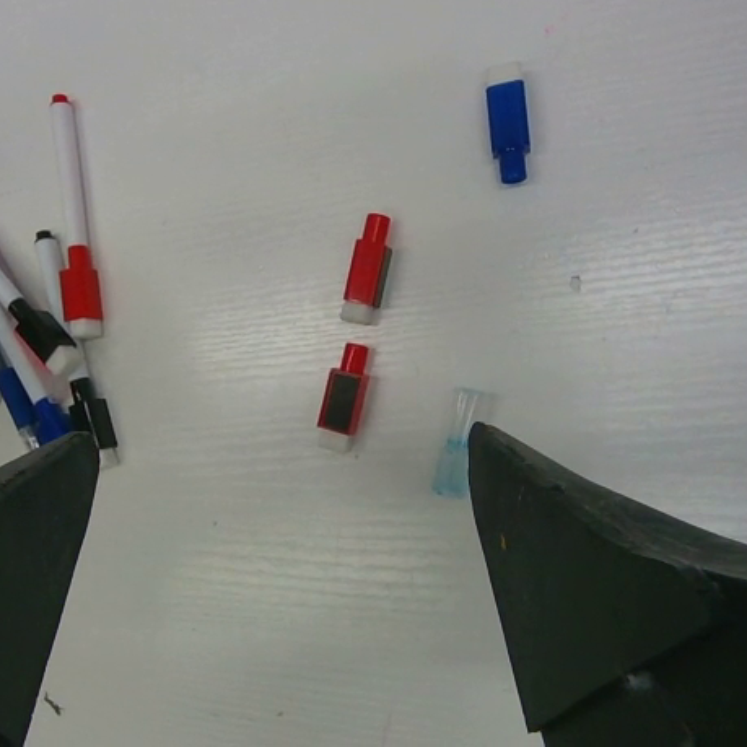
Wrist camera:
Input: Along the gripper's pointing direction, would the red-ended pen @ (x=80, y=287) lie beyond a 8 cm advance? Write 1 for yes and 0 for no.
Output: 1
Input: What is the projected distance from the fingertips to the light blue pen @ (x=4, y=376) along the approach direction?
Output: 4.0 in ahead.
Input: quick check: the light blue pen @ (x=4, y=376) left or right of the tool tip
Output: Left, I think.
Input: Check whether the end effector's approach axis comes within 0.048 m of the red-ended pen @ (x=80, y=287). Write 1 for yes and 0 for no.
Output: 0
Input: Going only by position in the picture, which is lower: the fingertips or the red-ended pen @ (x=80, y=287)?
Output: The fingertips are lower in the picture.
